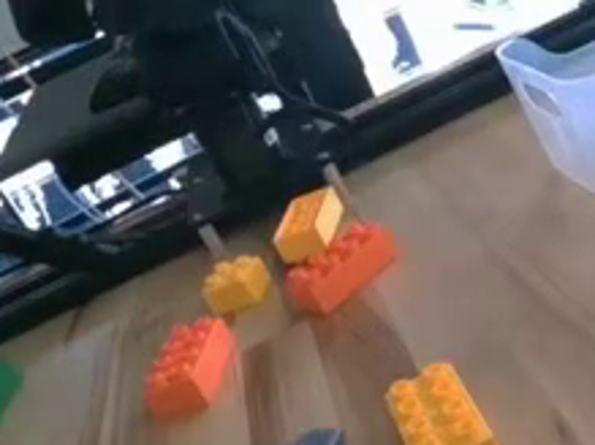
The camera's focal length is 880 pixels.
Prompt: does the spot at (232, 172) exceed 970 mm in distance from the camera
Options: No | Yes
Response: No

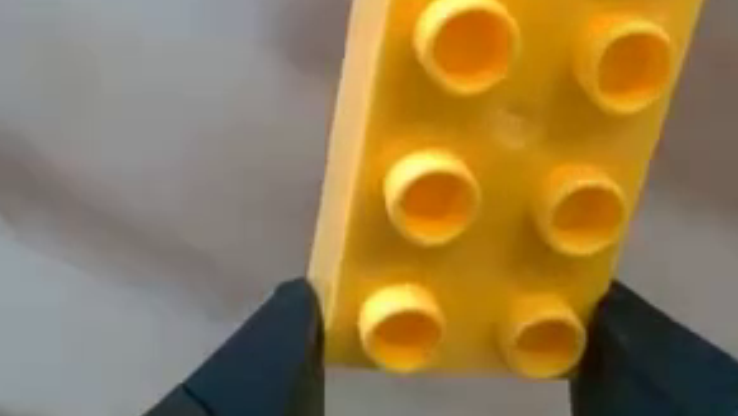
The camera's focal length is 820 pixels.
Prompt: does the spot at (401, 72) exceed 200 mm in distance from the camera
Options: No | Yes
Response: No

